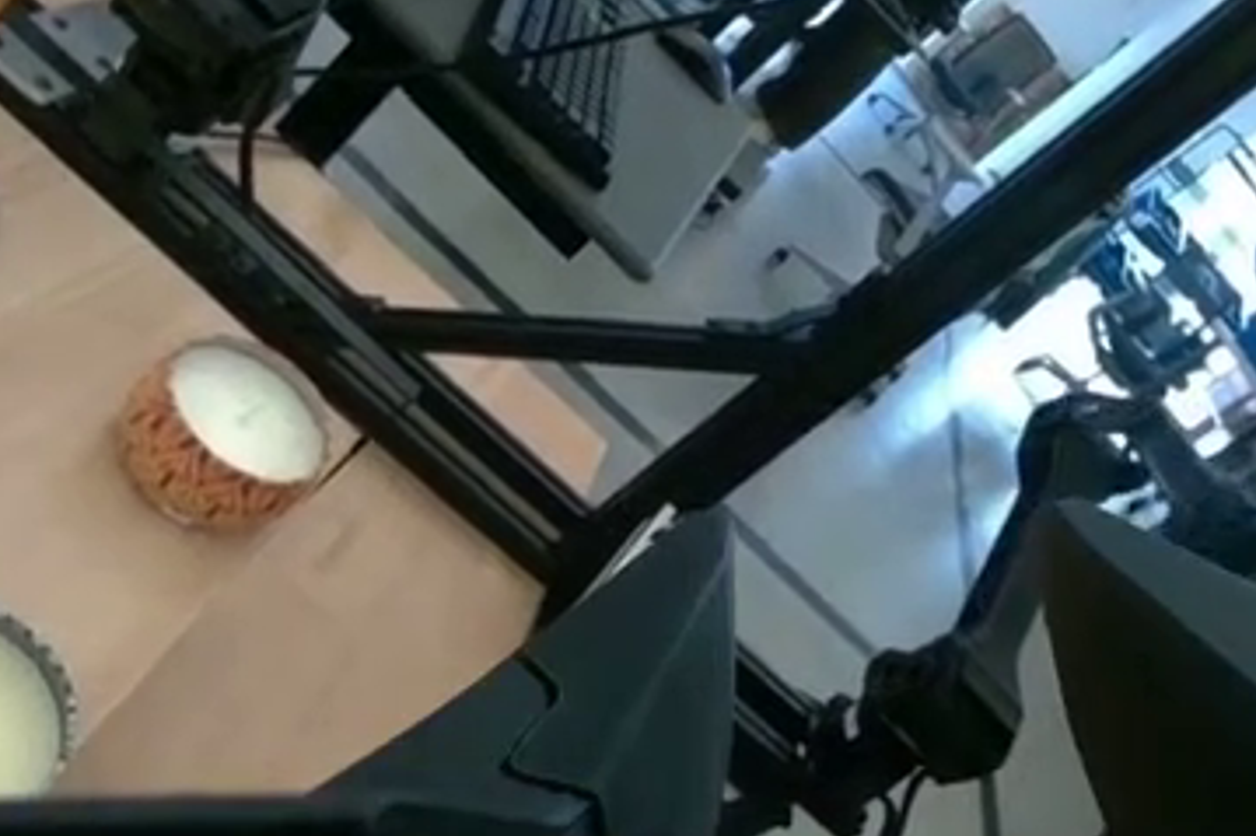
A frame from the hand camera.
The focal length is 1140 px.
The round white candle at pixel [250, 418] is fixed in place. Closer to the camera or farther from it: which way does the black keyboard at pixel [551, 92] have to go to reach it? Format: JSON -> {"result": "closer"}
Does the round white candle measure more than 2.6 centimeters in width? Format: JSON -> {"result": true}
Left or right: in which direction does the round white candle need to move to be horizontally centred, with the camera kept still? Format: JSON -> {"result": "right"}
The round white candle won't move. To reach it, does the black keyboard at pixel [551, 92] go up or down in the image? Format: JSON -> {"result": "down"}
